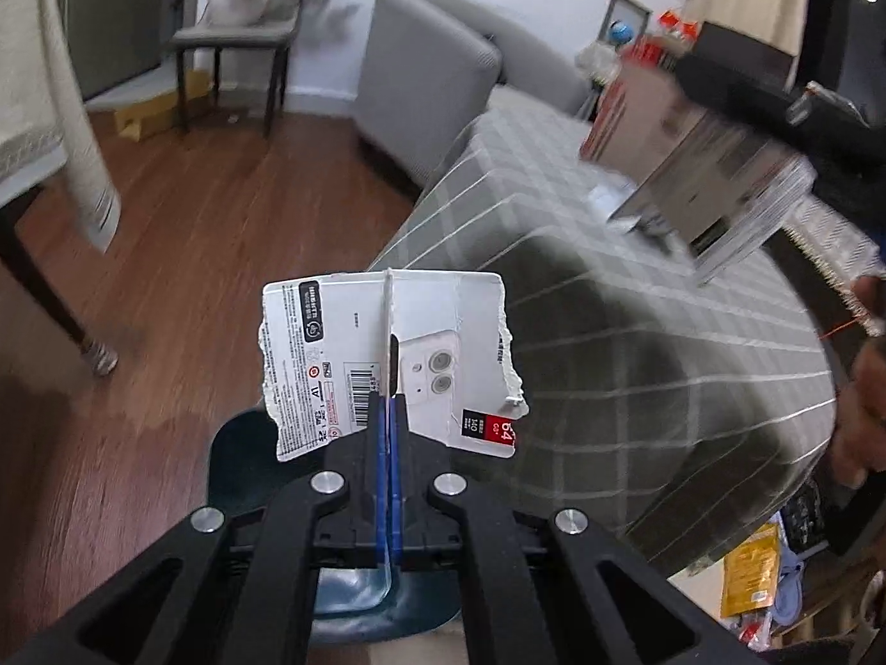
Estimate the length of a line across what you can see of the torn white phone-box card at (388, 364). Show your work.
Actual span: about 9.5 cm
Edge pixels: (263, 367), (511, 362)
Apparent span = sqrt((511 - 263)^2 + (367 - 362)^2) = 248 px
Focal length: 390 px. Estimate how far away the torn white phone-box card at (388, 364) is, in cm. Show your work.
Distance from the camera = focal length * actual span / apparent span = 390 * 9.5 / 248 = 14.9 cm
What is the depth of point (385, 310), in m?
0.147
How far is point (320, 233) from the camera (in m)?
0.998
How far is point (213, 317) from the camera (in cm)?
74.7
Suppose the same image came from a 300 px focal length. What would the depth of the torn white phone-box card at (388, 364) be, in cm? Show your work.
Distance from the camera = focal length * actual span / apparent span = 300 * 9.5 / 248 = 11.5 cm
